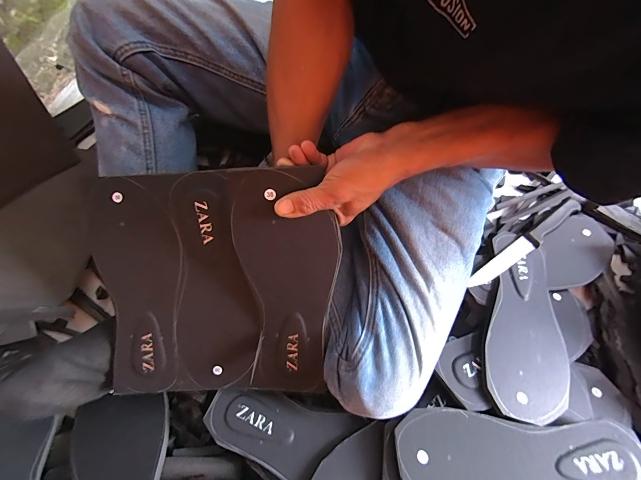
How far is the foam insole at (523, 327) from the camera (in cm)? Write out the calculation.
Edges: (503, 272), (541, 426)
Actual size: about 20.5 cm
Size in the image = sqrt((541 - 503)^2 + (426 - 272)^2) = 159 px
Focal length: about 300 px
Depth = focal length * actual size / size in the image = 300 * 20.5 / 159 = 38.7 cm
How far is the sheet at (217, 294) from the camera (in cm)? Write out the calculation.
Edges: (92, 259), (340, 259)
Actual size: about 26.4 cm
Size in the image = 340 - 92 = 248 px
Depth = focal length * actual size / size in the image = 300 * 26.4 / 248 = 31.9 cm
